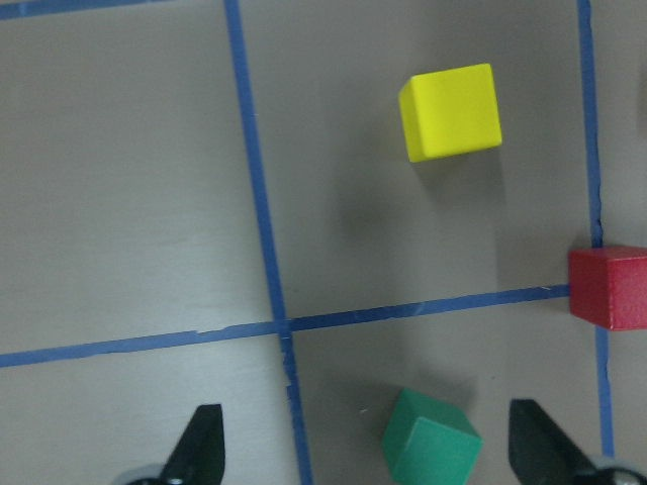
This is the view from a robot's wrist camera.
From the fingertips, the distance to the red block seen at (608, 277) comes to 0.303 m.
